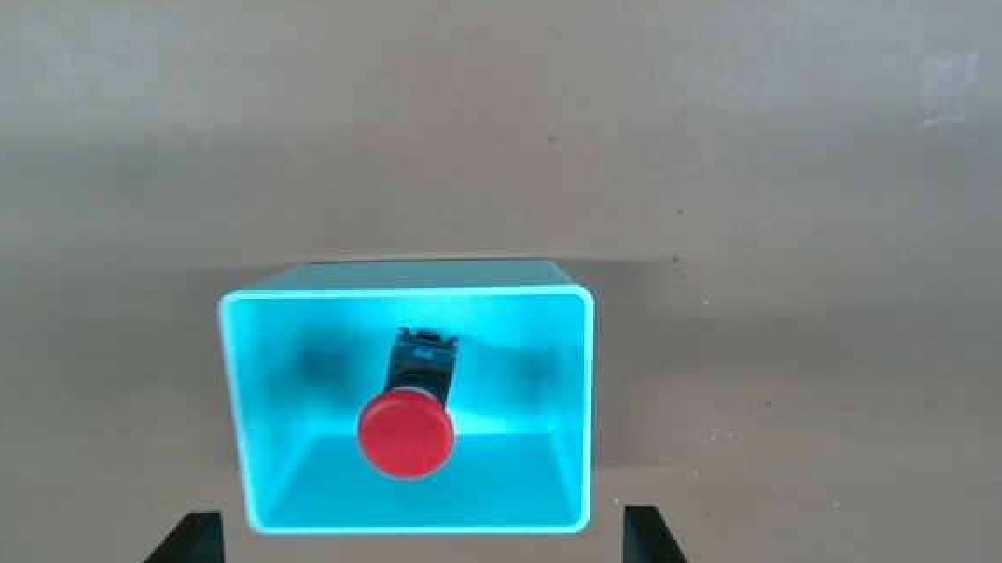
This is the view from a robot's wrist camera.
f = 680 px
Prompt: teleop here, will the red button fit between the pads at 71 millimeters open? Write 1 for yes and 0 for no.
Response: 1

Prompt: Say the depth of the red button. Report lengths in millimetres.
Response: 258 millimeters.

